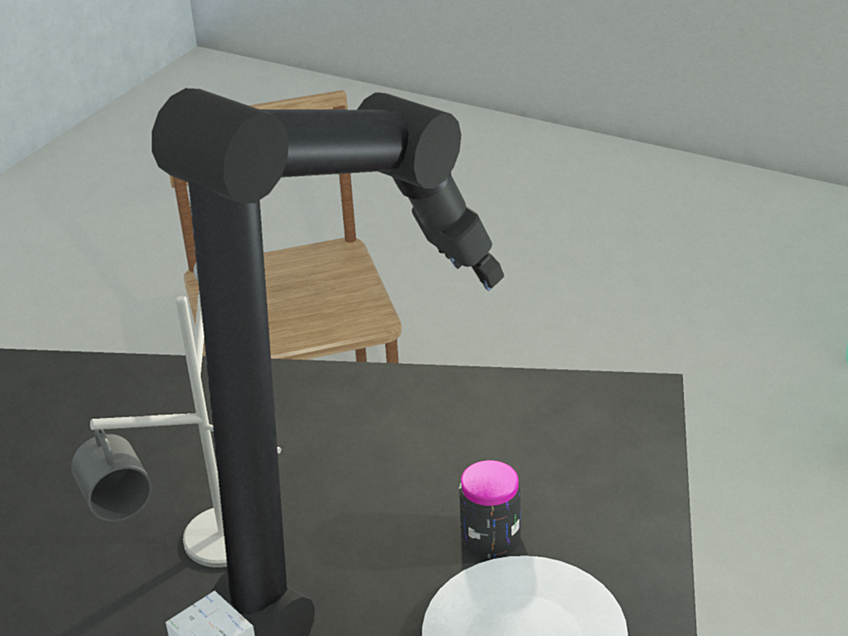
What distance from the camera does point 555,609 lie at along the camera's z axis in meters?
1.80

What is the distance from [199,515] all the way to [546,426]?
0.54m

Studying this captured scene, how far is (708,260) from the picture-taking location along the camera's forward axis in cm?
401.2

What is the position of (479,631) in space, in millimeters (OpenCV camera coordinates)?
(72, 405, 1781)

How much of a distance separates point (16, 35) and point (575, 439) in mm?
3098

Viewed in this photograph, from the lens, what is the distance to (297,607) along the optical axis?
1671mm

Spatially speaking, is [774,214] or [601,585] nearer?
[601,585]

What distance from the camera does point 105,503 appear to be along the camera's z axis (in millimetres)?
1802

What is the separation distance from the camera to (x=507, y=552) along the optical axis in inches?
74.16

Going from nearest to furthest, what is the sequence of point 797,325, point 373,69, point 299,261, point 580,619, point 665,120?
point 580,619
point 299,261
point 797,325
point 665,120
point 373,69

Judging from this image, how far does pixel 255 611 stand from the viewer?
1652 millimetres

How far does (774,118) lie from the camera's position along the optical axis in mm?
4309

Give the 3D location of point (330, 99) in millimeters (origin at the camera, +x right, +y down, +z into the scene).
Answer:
(-212, -492, 3108)

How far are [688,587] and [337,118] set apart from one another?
0.81 meters

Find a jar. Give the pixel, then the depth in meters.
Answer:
(489, 509), 1.830 meters

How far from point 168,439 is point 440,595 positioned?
549 millimetres

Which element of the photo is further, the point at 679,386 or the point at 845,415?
the point at 845,415

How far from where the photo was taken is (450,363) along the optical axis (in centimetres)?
367.2
